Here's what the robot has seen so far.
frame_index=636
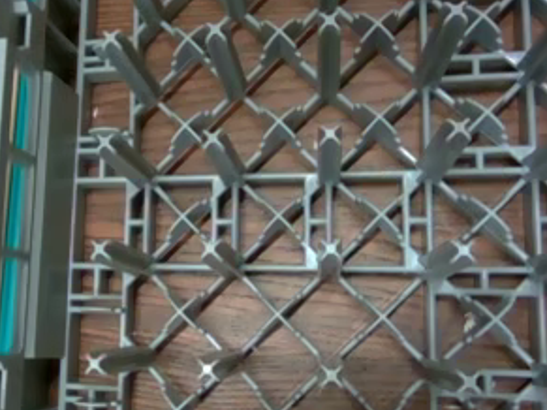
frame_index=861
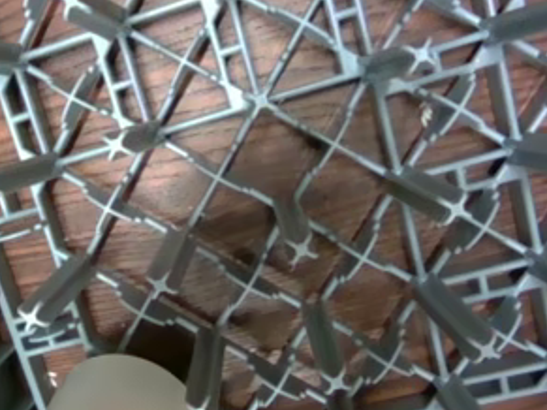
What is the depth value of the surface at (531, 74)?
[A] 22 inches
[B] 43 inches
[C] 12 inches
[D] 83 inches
C

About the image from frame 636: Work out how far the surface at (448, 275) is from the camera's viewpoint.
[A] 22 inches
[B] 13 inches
B

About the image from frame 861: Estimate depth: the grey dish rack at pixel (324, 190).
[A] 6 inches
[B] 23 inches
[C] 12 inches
C

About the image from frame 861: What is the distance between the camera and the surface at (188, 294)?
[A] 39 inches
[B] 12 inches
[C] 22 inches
B

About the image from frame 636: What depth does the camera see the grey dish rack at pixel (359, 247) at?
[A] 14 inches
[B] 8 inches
A

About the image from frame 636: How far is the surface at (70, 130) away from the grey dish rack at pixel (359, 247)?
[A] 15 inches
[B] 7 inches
B

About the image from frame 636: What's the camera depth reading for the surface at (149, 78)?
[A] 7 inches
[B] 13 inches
B

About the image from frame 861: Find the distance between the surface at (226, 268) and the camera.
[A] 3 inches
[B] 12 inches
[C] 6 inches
B

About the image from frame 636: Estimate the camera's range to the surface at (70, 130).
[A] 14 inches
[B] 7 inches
A

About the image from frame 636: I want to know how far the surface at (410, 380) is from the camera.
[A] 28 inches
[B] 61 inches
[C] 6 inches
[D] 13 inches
D

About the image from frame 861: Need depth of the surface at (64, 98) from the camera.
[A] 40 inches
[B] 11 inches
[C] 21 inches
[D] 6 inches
B

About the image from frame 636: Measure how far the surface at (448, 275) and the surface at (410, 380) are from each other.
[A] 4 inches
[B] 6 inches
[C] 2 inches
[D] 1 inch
C

